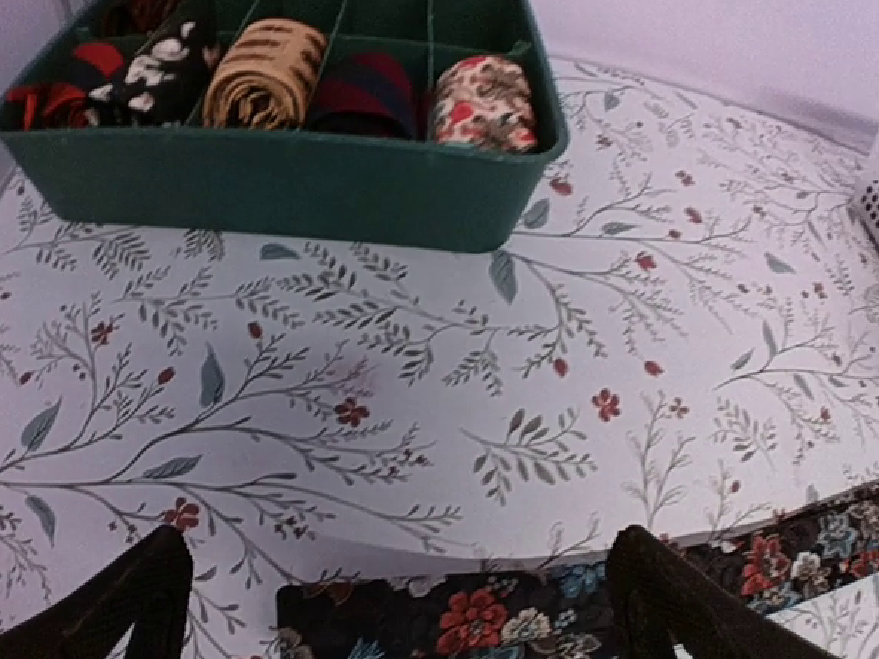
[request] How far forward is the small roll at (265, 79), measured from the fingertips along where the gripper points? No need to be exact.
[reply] approximately 8in
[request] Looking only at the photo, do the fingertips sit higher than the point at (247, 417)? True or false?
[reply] false
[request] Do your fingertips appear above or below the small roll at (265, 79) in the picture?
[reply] below
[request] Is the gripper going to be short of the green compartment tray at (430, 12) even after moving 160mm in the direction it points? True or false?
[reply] true
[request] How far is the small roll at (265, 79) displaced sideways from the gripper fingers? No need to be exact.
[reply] left by 3in
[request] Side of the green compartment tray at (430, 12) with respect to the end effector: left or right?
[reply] right
